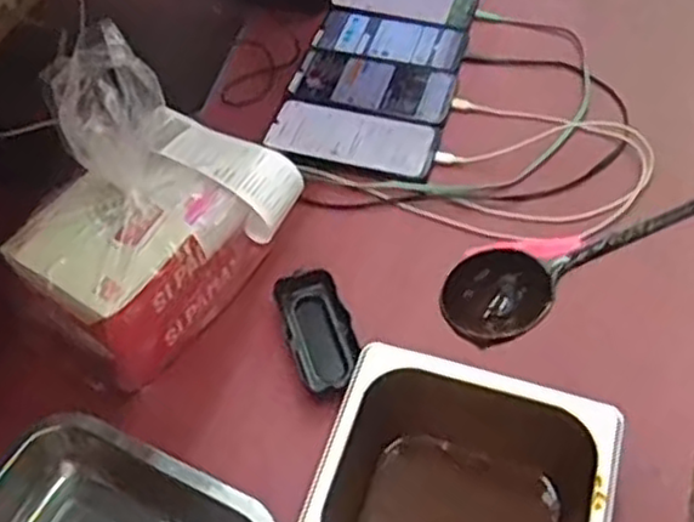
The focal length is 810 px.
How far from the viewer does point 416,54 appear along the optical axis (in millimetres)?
873

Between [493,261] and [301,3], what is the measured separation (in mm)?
636

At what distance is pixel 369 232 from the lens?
0.742 metres

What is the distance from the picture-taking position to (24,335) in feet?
2.218

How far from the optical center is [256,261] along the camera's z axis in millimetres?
727

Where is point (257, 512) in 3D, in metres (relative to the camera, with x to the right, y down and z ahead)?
(-0.059, 0.167, 0.551)

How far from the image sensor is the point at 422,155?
30.59 inches

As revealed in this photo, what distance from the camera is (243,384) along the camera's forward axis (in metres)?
0.663

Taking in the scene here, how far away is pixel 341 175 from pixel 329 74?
146 millimetres

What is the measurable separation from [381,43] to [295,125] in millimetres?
162

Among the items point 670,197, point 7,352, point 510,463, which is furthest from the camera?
point 670,197

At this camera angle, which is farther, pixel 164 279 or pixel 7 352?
pixel 7 352

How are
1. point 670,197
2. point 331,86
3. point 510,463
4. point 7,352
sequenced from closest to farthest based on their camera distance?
point 510,463
point 7,352
point 670,197
point 331,86

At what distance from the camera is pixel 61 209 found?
0.606 metres

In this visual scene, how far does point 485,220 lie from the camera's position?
2.416 feet

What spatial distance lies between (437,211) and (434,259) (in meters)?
0.049

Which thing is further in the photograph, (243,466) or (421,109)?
(421,109)

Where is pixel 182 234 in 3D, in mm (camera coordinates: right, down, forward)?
(-120, -20, 594)

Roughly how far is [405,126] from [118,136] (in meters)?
0.319

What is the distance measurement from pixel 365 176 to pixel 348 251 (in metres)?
0.082

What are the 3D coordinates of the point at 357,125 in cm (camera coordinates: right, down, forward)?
(1.0, -13.6, 80.5)

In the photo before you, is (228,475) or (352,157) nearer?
(228,475)

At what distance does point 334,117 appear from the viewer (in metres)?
0.815
